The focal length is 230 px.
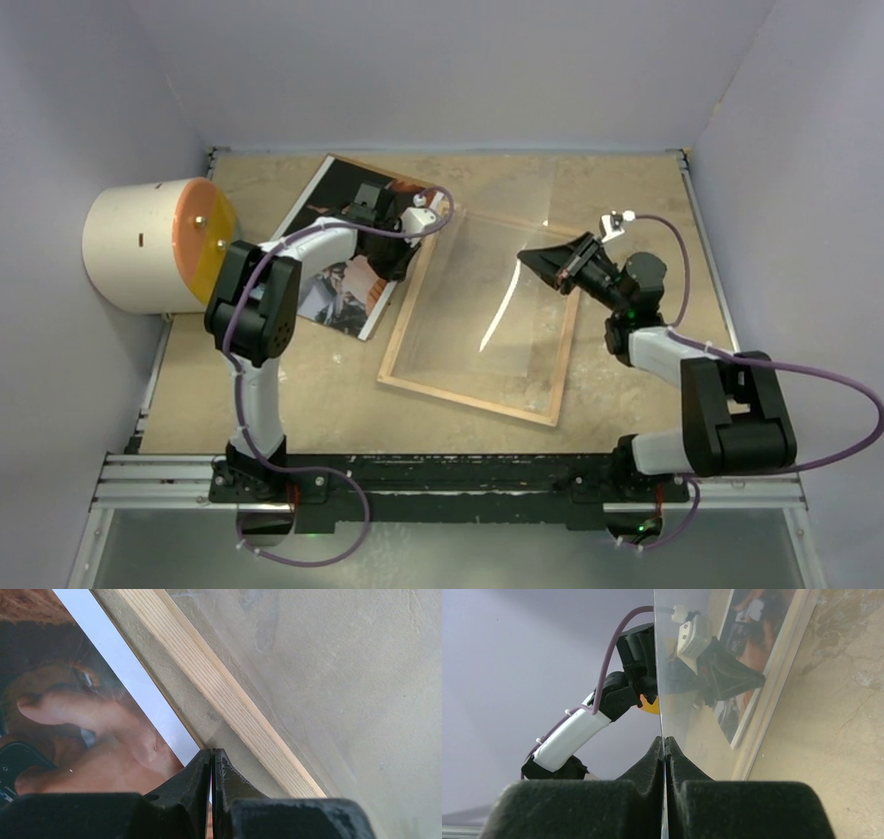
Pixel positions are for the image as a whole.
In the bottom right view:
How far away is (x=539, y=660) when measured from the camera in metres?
0.771

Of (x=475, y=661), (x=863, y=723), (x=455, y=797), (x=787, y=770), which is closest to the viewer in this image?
(x=863, y=723)

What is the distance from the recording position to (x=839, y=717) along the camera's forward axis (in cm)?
24.8

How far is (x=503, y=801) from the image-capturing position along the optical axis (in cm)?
3.2

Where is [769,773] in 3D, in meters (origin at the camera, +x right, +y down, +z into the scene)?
(0.160, 0.086, 0.352)

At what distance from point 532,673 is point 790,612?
786 mm

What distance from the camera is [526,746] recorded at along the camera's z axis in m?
0.812

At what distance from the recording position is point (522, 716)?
0.793 m

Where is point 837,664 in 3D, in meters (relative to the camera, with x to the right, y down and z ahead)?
(0.196, -0.062, 0.256)

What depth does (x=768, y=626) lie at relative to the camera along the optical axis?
0.336 meters

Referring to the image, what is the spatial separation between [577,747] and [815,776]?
0.392 meters

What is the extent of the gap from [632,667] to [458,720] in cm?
78.2

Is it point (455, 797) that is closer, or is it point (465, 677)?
point (465, 677)

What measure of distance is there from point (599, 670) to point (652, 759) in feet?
2.506

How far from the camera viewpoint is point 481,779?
81.1 centimetres

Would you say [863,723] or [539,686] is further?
[539,686]

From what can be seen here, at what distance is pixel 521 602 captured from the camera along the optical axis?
2.413ft
